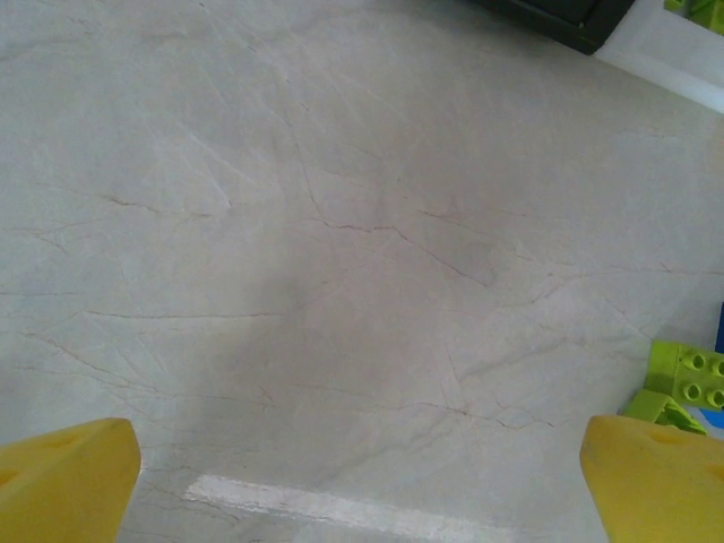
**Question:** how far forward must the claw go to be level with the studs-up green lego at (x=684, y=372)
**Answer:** about 0.117 metres

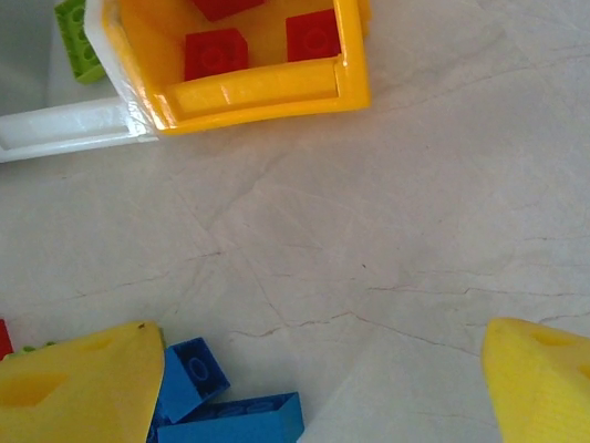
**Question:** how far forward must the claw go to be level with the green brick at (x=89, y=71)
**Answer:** about 0.218 metres

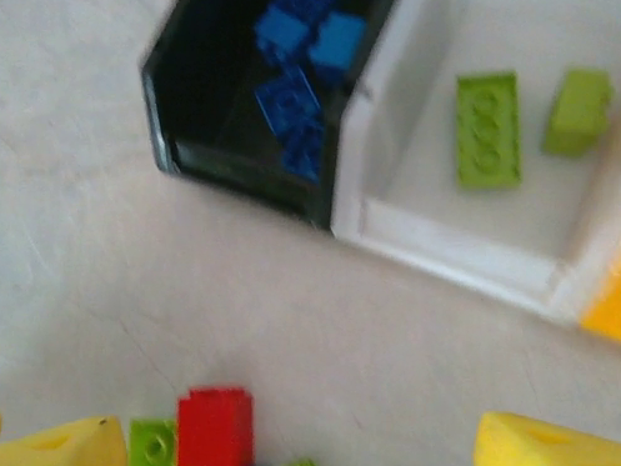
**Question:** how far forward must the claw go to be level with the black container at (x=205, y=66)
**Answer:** about 0.250 metres

